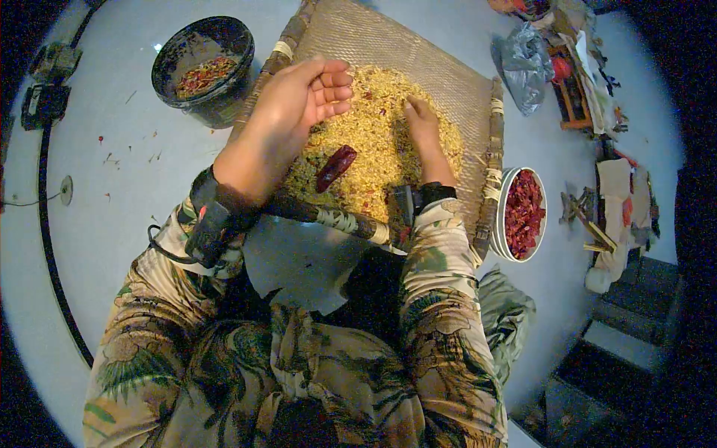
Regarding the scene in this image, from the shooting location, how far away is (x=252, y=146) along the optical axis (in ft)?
0.574

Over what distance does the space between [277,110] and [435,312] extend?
280 millimetres

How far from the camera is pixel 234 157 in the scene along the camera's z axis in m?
0.175

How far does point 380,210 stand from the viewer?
45.3 cm

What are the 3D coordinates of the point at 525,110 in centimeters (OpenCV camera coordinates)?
(103.4, -63.4, 88.2)

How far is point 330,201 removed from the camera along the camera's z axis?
0.443 metres

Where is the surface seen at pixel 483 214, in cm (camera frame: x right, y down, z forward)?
(31.8, -1.6, 45.4)

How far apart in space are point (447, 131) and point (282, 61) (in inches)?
15.61

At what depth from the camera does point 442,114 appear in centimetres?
49.8

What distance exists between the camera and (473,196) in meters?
0.479

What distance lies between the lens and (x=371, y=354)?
22.4 centimetres

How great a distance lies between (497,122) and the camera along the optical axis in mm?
467

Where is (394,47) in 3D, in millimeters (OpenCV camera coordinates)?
(127, -434, 440)

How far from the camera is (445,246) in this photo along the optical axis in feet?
0.986
